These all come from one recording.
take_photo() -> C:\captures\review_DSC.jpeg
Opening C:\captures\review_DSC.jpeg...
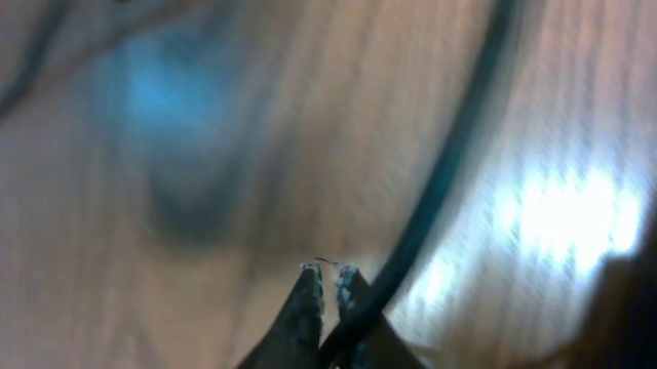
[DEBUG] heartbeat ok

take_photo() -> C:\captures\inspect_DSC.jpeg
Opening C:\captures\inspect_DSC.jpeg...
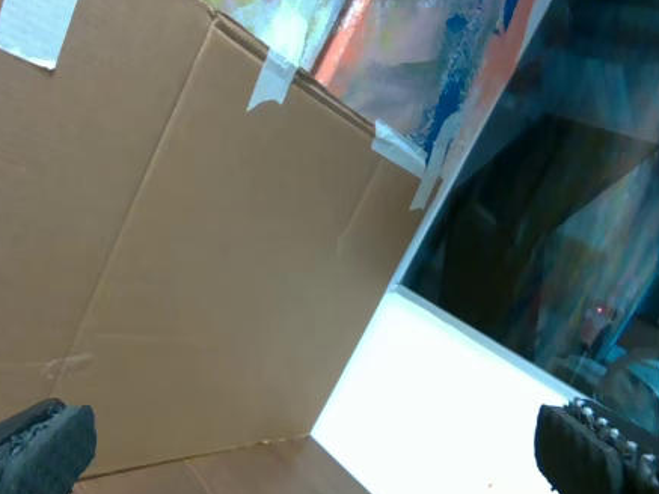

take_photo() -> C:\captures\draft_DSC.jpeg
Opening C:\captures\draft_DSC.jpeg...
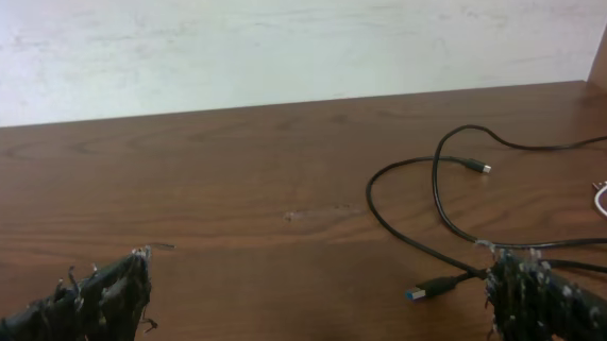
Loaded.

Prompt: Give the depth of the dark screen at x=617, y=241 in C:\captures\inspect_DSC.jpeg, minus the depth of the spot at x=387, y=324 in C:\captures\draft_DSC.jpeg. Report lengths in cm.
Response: 54.7 cm.

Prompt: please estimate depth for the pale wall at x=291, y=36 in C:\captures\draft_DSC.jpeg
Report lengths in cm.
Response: 56.8 cm.

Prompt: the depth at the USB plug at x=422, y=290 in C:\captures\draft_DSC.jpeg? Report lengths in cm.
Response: 28.5 cm.

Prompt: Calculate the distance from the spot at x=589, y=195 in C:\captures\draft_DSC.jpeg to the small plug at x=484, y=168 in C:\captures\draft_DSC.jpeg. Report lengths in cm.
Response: 10.7 cm.

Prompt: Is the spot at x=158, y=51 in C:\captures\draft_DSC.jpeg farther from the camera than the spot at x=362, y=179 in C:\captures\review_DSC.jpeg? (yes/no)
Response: Yes.

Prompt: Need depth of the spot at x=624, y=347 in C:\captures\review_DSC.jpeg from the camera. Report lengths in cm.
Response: 12.7 cm.

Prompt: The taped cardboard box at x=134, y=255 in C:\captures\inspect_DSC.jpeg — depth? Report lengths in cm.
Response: 51.5 cm.

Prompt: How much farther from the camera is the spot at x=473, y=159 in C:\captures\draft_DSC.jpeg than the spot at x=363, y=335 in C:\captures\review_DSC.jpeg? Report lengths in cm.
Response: 36.2 cm.

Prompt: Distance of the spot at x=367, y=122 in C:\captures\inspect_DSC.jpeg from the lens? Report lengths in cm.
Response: 70.2 cm.

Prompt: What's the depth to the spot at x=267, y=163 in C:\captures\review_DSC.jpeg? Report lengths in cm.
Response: 14.0 cm.

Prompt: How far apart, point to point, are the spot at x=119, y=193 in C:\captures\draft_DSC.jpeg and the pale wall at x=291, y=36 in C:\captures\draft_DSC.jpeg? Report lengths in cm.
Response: 35.4 cm.

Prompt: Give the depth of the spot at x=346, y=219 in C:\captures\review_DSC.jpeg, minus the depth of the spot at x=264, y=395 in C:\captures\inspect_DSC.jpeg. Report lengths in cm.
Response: -67.8 cm.

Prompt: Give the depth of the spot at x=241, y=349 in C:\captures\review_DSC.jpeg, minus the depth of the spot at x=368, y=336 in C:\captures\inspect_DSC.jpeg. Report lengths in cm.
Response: -85.1 cm.

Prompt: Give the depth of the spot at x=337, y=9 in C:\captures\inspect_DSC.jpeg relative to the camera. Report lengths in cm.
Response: 58.7 cm.

